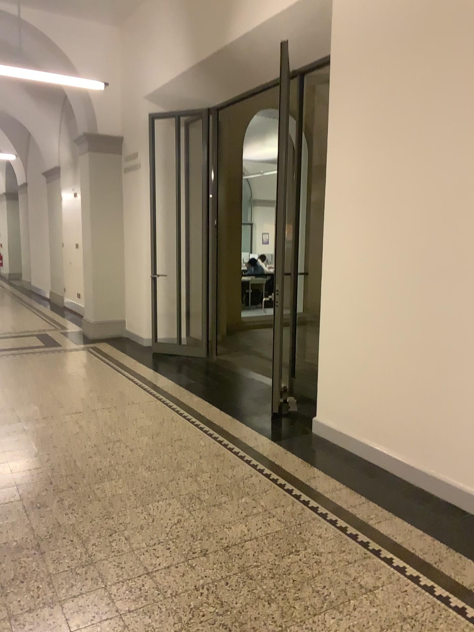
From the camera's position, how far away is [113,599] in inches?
89.0

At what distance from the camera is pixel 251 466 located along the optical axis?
3.61m

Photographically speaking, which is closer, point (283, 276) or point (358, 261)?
point (358, 261)

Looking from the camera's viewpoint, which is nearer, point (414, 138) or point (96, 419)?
point (414, 138)

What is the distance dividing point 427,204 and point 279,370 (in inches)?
77.4

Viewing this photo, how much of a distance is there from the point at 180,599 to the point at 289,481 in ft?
4.22

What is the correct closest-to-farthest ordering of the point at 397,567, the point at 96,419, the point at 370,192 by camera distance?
the point at 397,567, the point at 370,192, the point at 96,419

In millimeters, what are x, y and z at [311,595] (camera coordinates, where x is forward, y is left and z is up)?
(2312, -329, -1254)

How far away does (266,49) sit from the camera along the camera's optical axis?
473 cm

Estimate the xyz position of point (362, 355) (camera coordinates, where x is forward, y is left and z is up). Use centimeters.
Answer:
(376, -91, -33)

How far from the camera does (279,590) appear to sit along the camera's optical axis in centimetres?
233

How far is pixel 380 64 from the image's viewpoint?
3.44m

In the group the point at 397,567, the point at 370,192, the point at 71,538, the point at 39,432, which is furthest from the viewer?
the point at 39,432

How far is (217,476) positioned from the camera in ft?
11.3

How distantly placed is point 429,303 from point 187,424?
7.23 ft

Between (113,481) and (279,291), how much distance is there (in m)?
2.02

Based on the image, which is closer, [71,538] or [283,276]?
[71,538]

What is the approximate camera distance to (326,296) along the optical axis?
4.02 m

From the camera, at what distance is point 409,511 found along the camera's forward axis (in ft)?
9.92

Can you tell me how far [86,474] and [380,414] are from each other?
6.60 ft

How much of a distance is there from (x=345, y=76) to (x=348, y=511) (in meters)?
2.88

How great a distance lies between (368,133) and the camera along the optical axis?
3576mm

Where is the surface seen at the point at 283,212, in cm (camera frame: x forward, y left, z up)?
(441, -40, 81)
